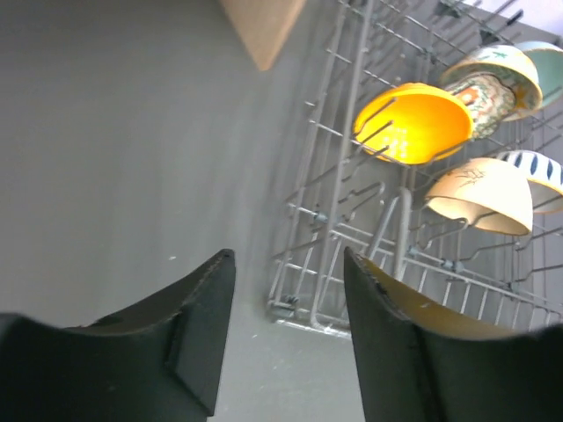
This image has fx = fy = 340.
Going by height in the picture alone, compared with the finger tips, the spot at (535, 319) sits lower.
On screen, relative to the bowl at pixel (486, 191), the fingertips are lower.
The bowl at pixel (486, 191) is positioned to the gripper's right.
